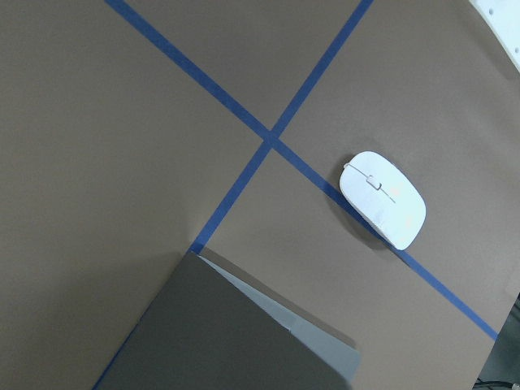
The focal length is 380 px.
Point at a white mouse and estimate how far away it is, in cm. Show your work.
Position in the image: (376, 188)
Endpoints: (363, 218), (405, 176)
Apparent size = sqrt((405 - 363)^2 + (218 - 176)^2) = 59 px
True size ≈ 5.9 cm
Distance = focal length * true size / apparent size = 380 * 5.9 / 59 = 38.0 cm
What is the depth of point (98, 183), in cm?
27.6
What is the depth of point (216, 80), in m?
0.306
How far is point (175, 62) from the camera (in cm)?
29.2
